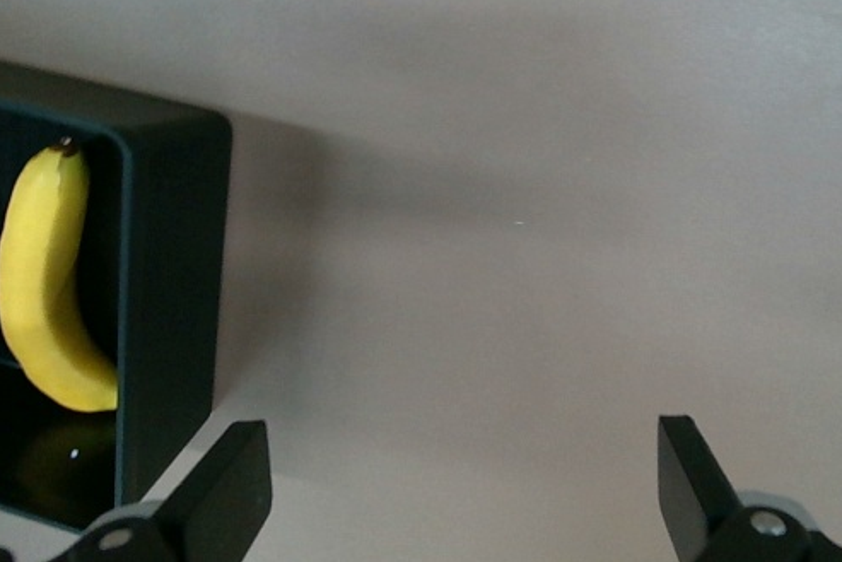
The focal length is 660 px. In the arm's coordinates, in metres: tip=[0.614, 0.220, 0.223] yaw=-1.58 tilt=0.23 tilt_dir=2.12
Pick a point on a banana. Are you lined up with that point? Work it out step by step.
Banana: at (43, 289)
Where the gripper would land: (562, 202)
Error right in the image: about -0.318 m
Error up in the image: about -0.058 m
Image right, in the arm's axes = (cos(yaw), sin(yaw)) = (cos(-1.58), sin(-1.58)) = (-0.009, -1.000)
Image up, in the arm's axes = (-sin(yaw), cos(yaw)) = (1.000, -0.009)
Move = error right * image right + error up * image up = -0.318 * (-0.009, -1.000) + (-0.058) * (1.000, -0.009) = (-0.055, 0.319) m
New position = tip + move = (0.614, 0.220) + (-0.055, 0.319) = (0.559, 0.539) m
Distance to move = sqrt((-0.055)^2 + 0.319^2) = 0.324 m
Lined up (within 0.02 m)? 0.324 >= 0.02, so no
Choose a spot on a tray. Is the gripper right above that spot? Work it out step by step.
Tray: at (173, 289)
Where the gripper would land: (562, 202)
Error right in the image: about -0.209 m
Error up in the image: about -0.043 m
Image right, in the arm's axes = (cos(yaw), sin(yaw)) = (cos(-1.58), sin(-1.58)) = (-0.009, -1.000)
Image up, in the arm's axes = (-sin(yaw), cos(yaw)) = (1.000, -0.009)
Move = error right * image right + error up * image up = -0.209 * (-0.009, -1.000) + (-0.043) * (1.000, -0.009) = (-0.041, 0.209) m
New position = tip + move = (0.614, 0.220) + (-0.041, 0.209) = (0.573, 0.429) m
Distance to move = sqrt((-0.041)^2 + 0.209^2) = 0.213 m
Lined up (within 0.02 m)? 0.213 >= 0.02, so no
